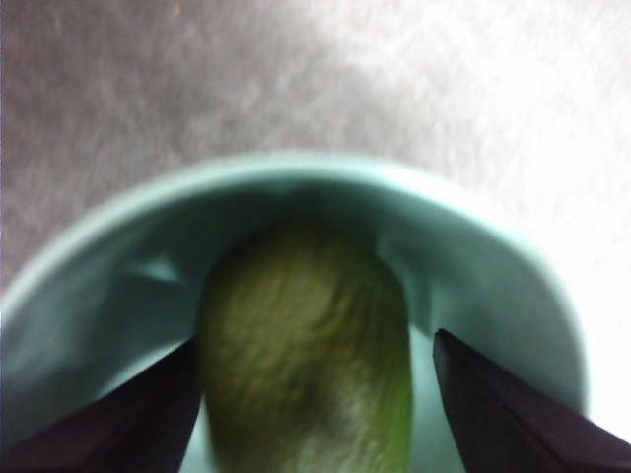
**L/R offset to the avocado from the tips?**
0.4 centimetres left

